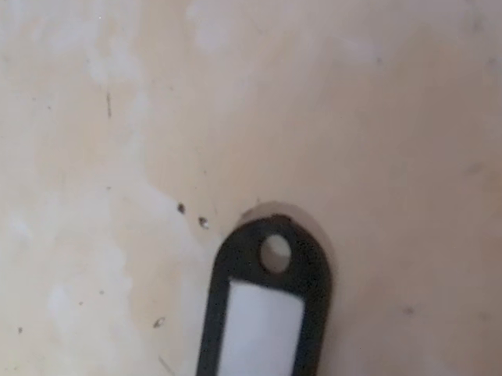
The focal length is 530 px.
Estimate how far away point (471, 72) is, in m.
0.08
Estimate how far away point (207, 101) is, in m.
0.10
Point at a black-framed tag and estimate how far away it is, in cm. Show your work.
Position in the image: (266, 292)
Opposite edges: (201, 344), (318, 363)
Size in pixels = √((318 − 201)² + (363 − 344)²) = 119 px
Real size ≈ 2.2 cm
Distance = focal length × real size / size in pixels = 530 × 2.2 / 119 = 9.8 cm
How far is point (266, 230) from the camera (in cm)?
9.3
